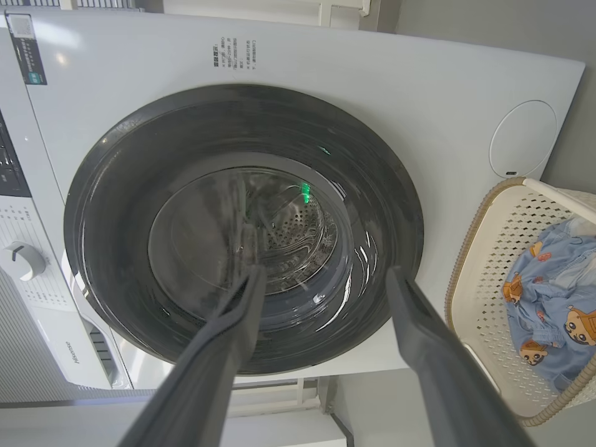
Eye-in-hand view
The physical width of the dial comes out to 2.0 inches.
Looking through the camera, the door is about 14.0 inches away.
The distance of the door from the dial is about 6.8 inches.
